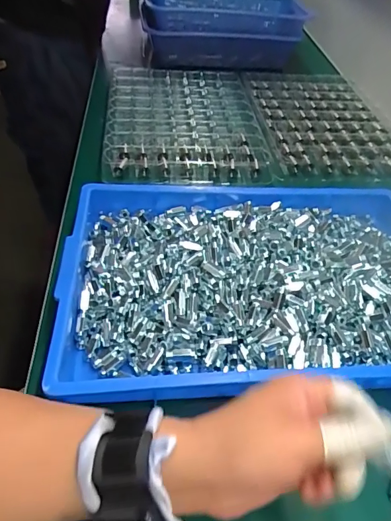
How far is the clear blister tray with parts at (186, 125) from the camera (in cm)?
74.5
